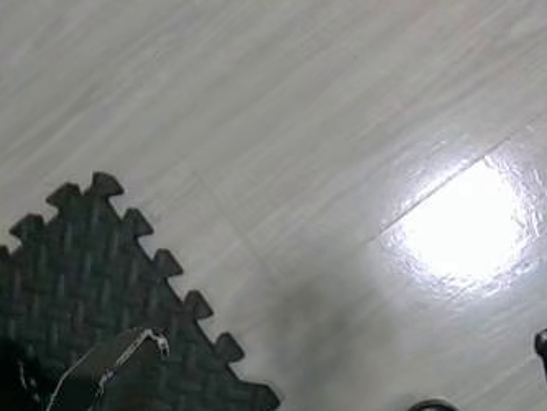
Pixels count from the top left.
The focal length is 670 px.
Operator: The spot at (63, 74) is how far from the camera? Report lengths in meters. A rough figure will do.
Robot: Around 0.73 m.
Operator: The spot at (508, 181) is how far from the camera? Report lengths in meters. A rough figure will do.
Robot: Around 0.63 m.
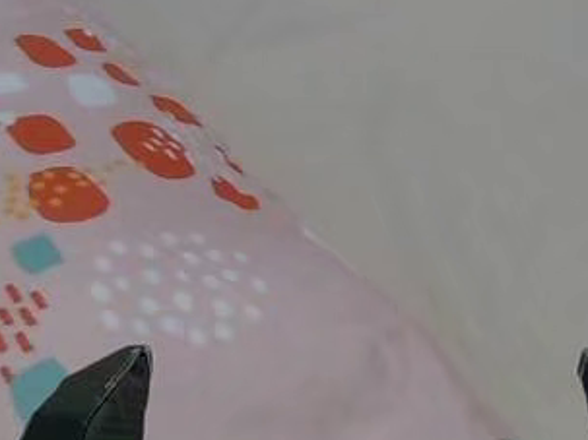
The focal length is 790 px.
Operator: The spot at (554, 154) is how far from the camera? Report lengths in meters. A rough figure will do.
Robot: Around 0.54 m.
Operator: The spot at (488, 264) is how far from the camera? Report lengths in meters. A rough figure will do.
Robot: Around 0.48 m.
